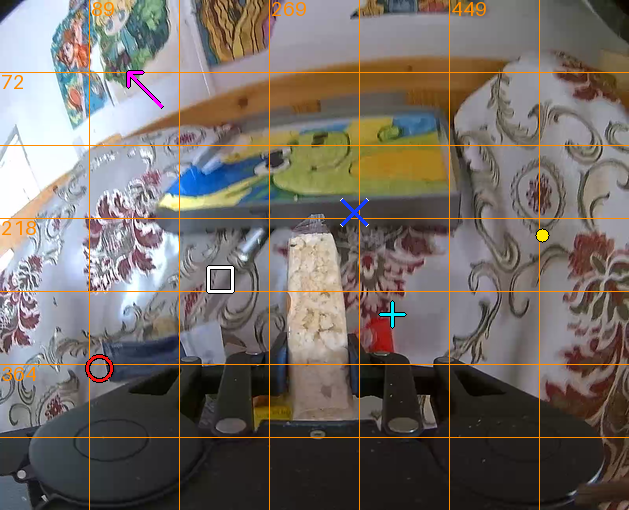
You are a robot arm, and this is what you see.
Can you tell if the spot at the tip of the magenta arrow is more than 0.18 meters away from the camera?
Yes
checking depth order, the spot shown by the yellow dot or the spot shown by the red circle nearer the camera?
The spot shown by the yellow dot
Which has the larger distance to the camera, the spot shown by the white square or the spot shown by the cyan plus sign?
The spot shown by the white square
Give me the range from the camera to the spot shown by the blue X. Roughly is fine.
0.24 meters
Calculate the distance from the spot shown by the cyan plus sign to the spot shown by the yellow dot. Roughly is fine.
0.15 meters
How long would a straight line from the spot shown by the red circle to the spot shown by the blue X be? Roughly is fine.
0.32 meters
